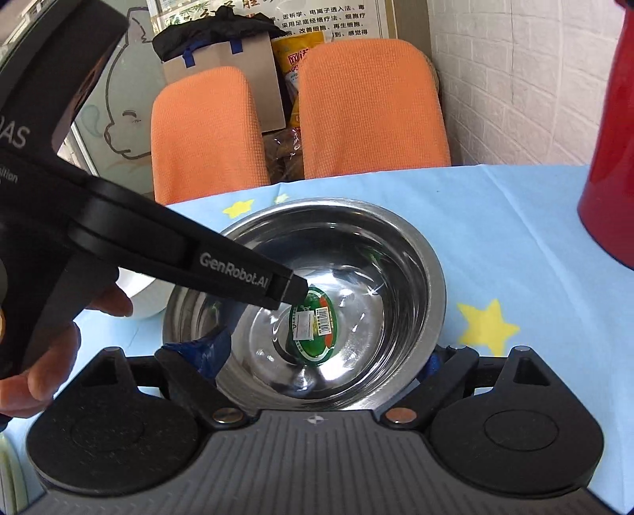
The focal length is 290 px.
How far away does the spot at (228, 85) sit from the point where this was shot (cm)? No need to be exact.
Somewhere near 64 cm.
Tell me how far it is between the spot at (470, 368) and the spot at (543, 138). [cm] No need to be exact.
~59 cm
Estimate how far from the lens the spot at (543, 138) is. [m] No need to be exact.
It's roughly 0.42 m from the lens.
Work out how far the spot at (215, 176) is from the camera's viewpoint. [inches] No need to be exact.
Its depth is about 30 in.
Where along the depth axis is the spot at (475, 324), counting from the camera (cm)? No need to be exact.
The depth is 18 cm.
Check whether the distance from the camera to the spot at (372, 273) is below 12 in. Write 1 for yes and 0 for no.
1
